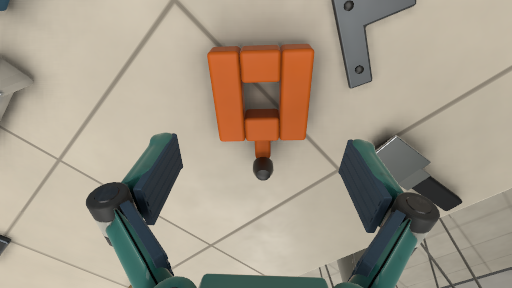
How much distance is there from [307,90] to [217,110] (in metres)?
0.068

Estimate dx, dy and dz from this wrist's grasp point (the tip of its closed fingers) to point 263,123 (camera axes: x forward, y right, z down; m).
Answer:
(0.044, 0.003, -0.021)

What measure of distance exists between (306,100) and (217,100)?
0.215 feet

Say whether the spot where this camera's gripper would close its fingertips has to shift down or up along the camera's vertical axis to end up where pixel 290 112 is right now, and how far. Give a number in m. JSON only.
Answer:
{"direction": "up", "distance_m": 0.029}

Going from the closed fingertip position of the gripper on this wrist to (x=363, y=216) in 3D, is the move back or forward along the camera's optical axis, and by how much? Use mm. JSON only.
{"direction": "back", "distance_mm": 28}

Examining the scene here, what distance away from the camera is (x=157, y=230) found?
29.5cm

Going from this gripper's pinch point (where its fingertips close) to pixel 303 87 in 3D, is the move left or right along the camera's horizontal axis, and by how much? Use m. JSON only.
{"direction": "right", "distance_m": 0.031}

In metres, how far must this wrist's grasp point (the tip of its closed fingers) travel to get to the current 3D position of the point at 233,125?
0.054

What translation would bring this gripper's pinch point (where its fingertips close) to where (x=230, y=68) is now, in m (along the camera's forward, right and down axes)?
(0.020, -0.021, -0.057)

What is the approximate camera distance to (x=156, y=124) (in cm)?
20.6

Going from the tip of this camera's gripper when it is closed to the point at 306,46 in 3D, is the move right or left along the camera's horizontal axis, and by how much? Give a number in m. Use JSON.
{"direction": "right", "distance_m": 0.031}

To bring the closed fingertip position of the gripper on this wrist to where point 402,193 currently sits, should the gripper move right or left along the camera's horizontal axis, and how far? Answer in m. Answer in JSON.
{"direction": "right", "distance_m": 0.057}

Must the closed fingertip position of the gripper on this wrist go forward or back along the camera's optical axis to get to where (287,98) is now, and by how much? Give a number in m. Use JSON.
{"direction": "forward", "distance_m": 0.031}

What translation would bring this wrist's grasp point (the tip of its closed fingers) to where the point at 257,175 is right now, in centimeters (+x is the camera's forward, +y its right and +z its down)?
(5.5, -0.2, 2.1)

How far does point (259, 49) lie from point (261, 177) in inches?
3.89

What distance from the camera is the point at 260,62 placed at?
0.504 ft

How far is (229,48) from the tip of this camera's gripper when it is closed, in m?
0.078

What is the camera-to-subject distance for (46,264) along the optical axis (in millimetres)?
349

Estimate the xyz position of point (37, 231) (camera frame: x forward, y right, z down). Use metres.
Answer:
(0.301, -0.288, 0.115)

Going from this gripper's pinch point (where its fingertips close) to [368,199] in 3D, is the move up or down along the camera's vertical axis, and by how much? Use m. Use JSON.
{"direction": "down", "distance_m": 0.020}
